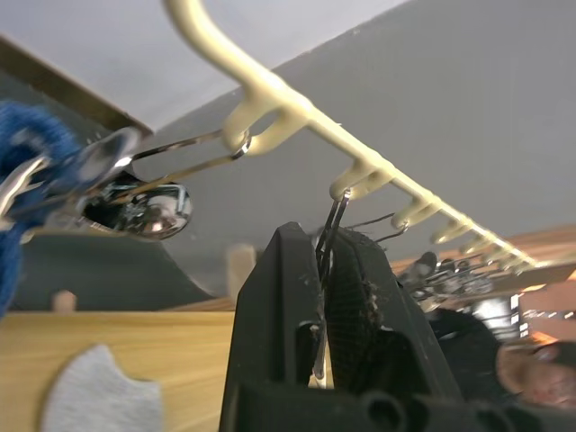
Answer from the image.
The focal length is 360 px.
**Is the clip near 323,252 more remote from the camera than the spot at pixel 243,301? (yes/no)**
yes

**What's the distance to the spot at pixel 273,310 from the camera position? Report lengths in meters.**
approximately 0.067 meters

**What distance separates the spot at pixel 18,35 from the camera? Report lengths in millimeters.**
approximately 731 millimeters

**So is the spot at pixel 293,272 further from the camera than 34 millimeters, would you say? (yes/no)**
yes

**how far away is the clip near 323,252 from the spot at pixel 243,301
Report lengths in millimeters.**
approximately 30 millimeters

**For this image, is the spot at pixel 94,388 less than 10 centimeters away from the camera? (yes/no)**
no

